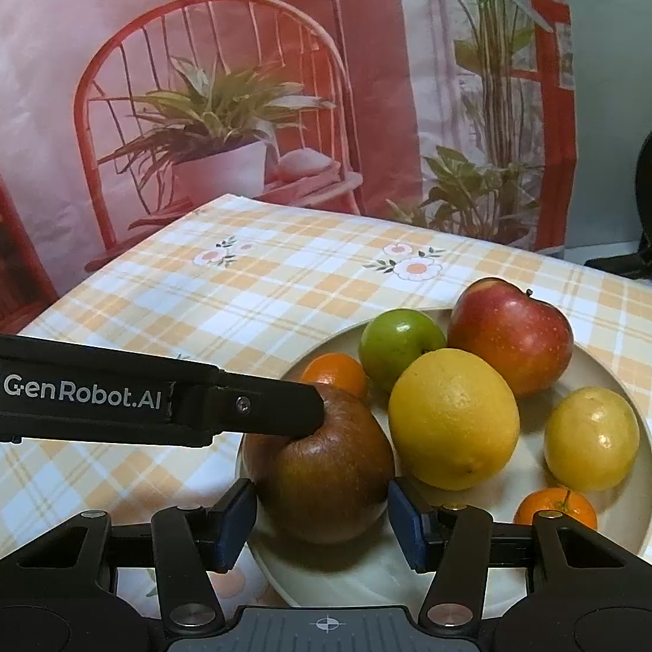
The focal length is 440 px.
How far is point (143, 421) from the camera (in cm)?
8.6
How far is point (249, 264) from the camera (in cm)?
39.6
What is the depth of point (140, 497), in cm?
22.5
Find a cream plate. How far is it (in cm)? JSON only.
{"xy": [647, 472], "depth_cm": 15.0}
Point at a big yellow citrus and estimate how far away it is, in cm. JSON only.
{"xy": [454, 416], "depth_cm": 16.4}
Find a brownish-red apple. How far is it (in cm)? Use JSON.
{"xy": [329, 472], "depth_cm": 14.3}
